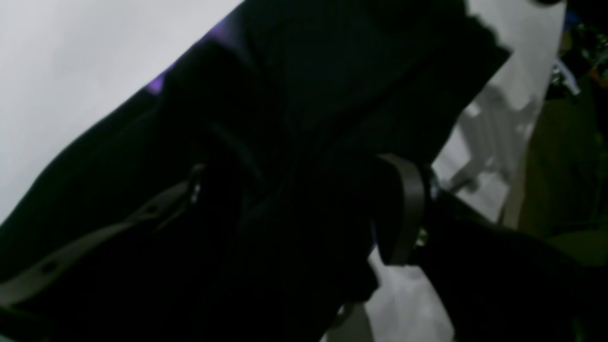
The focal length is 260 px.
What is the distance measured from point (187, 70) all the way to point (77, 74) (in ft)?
0.180

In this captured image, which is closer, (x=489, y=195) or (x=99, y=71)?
(x=99, y=71)

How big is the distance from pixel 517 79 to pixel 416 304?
245 millimetres

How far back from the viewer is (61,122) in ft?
0.432

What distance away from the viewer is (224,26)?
16.5 centimetres

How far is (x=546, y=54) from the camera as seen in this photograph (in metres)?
0.281

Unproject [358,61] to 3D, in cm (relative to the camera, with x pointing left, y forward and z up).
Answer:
(-3.9, 20.5, 9.0)

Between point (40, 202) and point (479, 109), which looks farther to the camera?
point (479, 109)

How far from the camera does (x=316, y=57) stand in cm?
19.4

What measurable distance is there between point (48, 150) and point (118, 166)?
0.103 ft

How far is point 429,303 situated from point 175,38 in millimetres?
250

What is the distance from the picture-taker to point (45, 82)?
0.131 meters

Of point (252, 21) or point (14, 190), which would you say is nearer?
point (14, 190)

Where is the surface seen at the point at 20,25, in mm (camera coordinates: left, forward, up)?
(150, 130, 77)

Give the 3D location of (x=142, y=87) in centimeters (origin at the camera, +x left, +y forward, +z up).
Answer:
(9.5, 14.6, 4.9)

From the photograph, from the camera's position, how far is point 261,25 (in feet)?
0.590

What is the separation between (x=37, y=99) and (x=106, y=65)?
36 millimetres

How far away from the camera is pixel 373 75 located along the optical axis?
0.206m

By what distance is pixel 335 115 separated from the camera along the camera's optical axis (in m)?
0.171

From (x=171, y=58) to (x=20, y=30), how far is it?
0.236 ft

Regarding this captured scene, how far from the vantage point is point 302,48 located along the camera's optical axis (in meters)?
0.192
